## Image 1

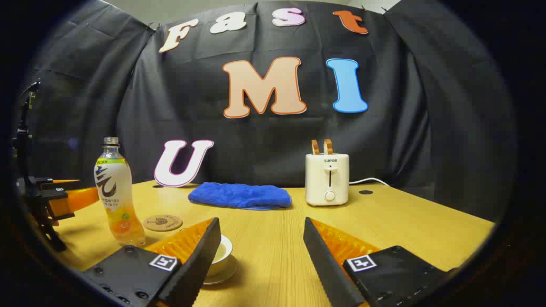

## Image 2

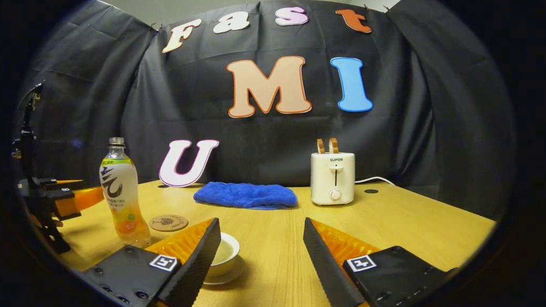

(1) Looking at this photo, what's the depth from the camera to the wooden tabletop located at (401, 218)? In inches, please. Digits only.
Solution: 11.5
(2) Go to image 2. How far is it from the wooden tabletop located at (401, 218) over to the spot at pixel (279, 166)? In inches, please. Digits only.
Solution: 21.7
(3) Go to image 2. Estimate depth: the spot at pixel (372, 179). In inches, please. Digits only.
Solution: 26.2
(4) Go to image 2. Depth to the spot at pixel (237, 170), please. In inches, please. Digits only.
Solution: 30.8
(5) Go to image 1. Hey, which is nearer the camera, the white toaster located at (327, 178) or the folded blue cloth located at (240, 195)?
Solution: white toaster
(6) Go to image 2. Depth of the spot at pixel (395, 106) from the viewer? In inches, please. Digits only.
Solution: 24.3
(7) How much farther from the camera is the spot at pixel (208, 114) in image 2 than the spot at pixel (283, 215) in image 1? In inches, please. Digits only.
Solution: 13.9
